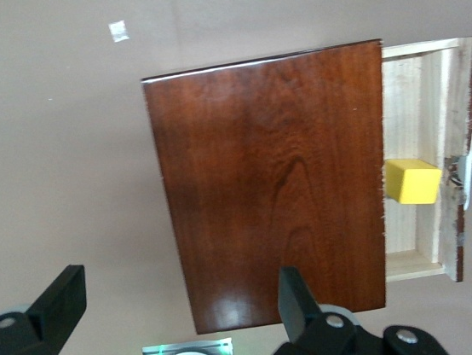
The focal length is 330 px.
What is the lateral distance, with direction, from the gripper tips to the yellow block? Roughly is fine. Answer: Right 28 cm
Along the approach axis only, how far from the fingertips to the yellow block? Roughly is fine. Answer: 26 cm
